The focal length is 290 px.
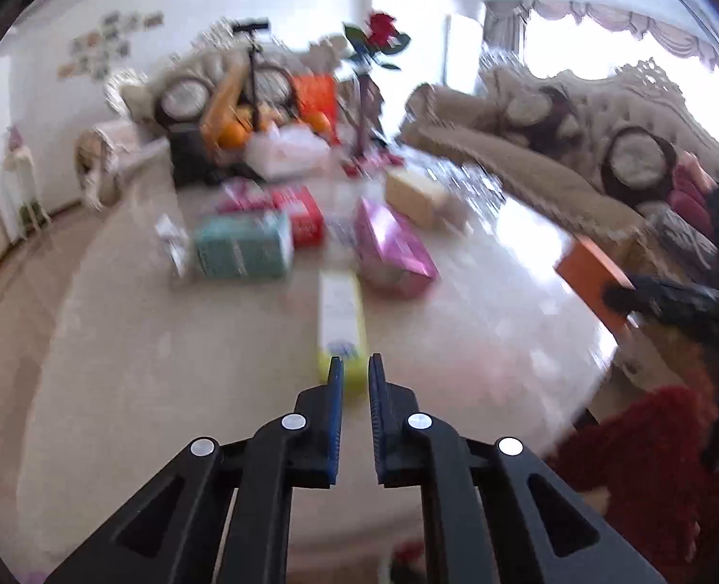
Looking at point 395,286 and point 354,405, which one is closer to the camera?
point 354,405

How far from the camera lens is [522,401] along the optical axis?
0.17 meters

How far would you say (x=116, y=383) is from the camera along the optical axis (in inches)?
6.36

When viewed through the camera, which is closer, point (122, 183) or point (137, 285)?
point (137, 285)

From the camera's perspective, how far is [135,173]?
1.02 meters

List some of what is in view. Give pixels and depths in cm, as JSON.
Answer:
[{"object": "long yellow carton", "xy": [342, 320], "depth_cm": 18.6}]

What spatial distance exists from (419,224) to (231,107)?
2.151 ft

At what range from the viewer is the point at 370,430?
0.524ft

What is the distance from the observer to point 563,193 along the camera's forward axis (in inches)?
29.55

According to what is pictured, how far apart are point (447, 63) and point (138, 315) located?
136.91 inches

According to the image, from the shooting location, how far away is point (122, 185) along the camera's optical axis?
3.327ft

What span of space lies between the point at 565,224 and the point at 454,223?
0.61 meters

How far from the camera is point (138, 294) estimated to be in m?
0.24

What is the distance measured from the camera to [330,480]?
60mm

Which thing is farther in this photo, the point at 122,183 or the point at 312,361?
the point at 122,183

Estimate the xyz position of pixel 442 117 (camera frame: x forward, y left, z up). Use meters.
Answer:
(1.263, -0.422, 0.888)

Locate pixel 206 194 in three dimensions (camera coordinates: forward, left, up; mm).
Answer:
(449, 270, 174)

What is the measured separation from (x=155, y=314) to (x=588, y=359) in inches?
15.54
